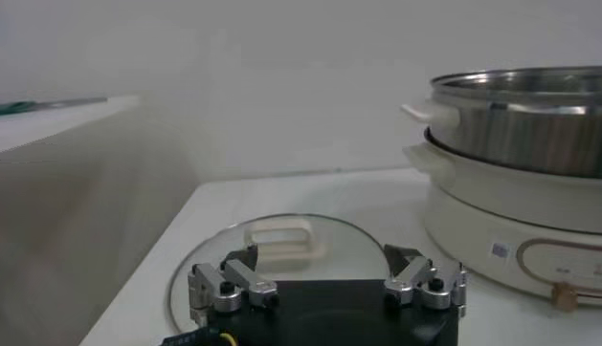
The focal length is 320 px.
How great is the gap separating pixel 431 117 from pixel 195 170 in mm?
546

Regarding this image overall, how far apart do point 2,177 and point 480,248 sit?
965 mm

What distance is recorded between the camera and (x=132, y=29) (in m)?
0.61

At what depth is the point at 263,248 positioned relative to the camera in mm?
388

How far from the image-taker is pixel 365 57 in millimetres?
641

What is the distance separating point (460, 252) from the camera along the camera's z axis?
377mm

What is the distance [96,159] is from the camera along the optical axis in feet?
2.33

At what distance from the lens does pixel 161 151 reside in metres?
0.71

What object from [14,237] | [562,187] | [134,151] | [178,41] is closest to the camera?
[562,187]

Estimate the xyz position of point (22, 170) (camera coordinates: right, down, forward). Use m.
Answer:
(-0.634, -0.005, 0.717)

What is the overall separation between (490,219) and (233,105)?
52.3cm

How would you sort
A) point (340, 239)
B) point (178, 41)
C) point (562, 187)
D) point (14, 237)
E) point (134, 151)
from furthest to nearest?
1. point (14, 237)
2. point (134, 151)
3. point (178, 41)
4. point (340, 239)
5. point (562, 187)

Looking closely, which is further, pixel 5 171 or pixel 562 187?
pixel 5 171

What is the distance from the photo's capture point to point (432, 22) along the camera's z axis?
619 mm

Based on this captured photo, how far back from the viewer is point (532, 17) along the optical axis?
622 mm

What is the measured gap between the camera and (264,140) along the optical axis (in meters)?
0.70

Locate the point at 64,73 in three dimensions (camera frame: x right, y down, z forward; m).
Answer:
(-0.478, -0.202, 0.638)

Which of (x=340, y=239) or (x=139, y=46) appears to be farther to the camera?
(x=139, y=46)

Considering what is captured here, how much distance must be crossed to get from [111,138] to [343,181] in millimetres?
517

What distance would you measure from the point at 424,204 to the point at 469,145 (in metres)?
0.24

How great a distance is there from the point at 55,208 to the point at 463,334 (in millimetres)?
882

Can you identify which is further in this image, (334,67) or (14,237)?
(14,237)

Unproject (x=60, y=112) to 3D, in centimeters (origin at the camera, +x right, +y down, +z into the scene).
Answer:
(-34.1, -8.6, 44.7)
